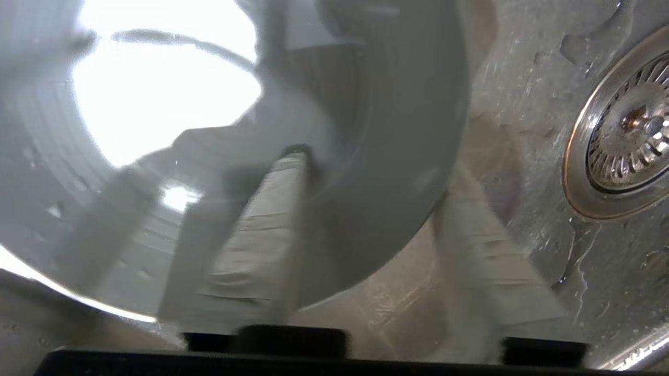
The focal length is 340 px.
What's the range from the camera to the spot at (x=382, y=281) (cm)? 18.4 cm
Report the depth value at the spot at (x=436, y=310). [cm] 20.7 cm
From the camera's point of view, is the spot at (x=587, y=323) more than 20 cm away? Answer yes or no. yes
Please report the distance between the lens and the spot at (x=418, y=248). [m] 0.182 m
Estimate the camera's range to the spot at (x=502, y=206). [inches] 7.2 in
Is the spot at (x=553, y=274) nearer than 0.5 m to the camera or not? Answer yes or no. yes
